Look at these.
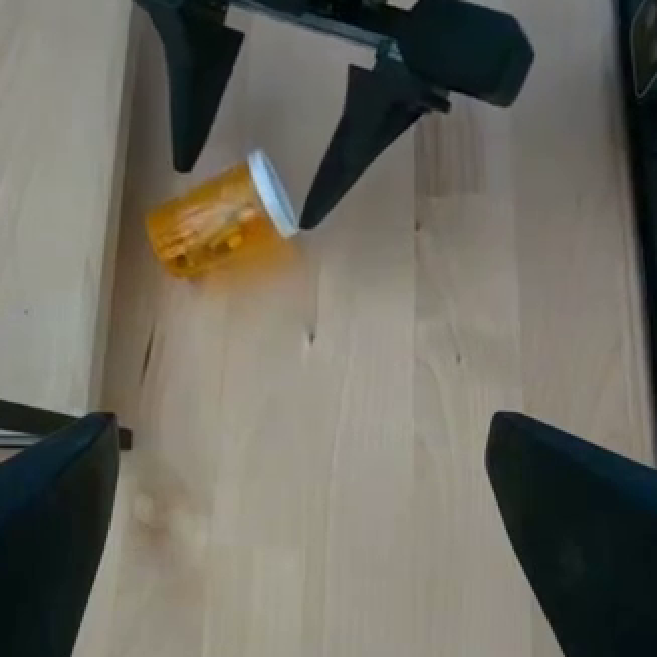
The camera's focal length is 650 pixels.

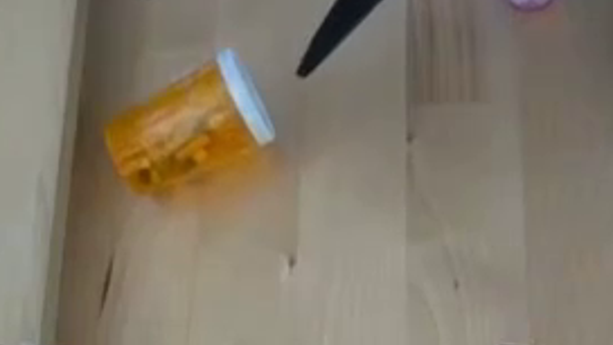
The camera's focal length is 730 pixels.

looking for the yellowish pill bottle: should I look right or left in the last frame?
Left
